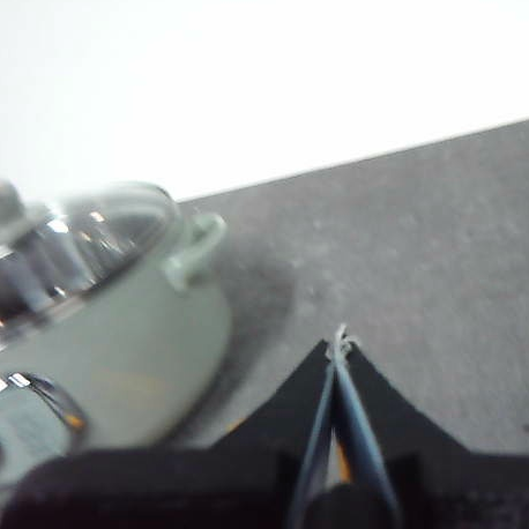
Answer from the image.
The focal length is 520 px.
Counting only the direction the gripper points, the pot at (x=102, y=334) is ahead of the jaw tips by 6.4 in.
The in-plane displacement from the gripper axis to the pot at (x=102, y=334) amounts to 5.7 in left and 3.6 in down.
